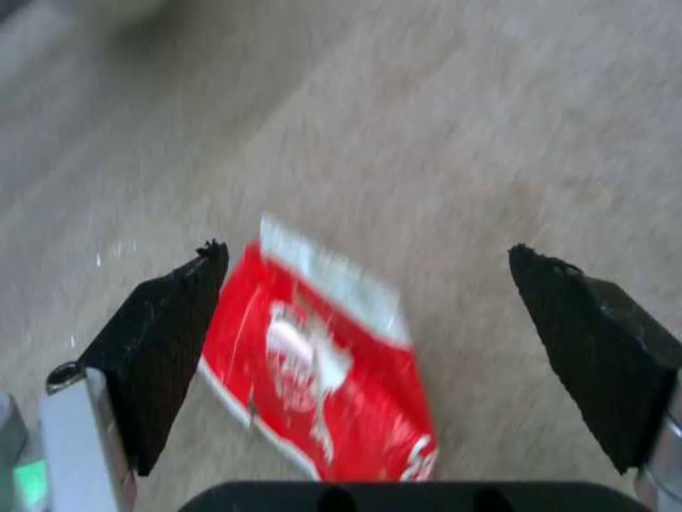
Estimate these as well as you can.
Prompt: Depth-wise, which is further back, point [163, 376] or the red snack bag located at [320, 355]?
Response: The red snack bag located at [320, 355]

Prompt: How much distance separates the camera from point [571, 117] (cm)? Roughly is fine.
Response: About 26 cm

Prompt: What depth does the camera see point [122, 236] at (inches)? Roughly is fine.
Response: About 13 in

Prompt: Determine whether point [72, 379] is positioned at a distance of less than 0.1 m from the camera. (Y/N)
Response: Y

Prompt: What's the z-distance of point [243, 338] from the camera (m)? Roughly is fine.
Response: About 0.21 m

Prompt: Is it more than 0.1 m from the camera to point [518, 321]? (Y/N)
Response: Y

